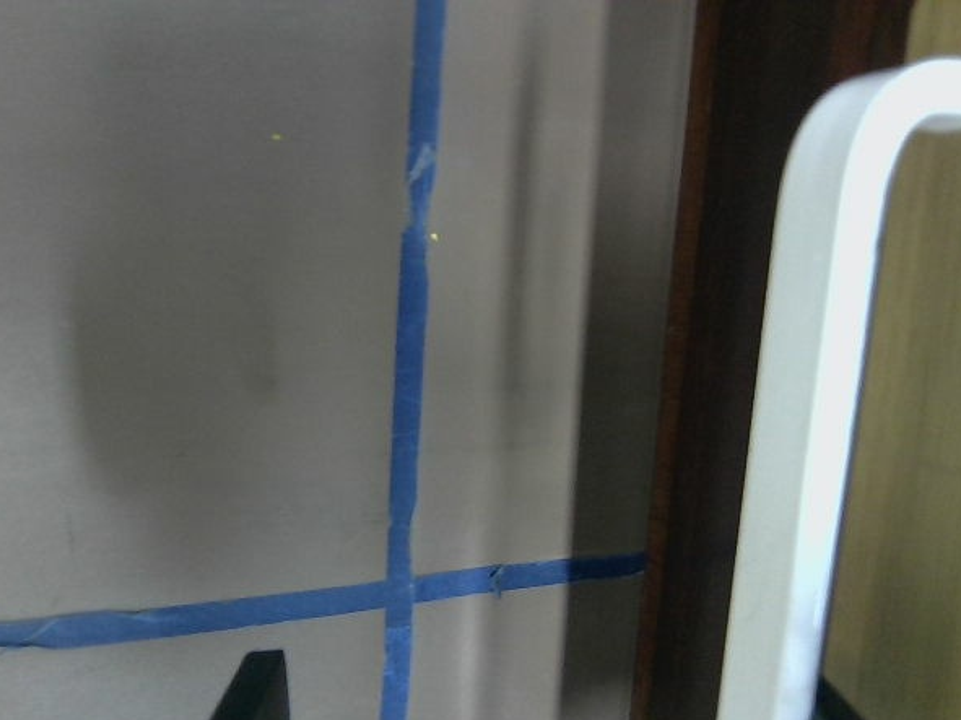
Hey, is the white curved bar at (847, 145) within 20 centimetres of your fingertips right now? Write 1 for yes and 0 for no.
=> 1
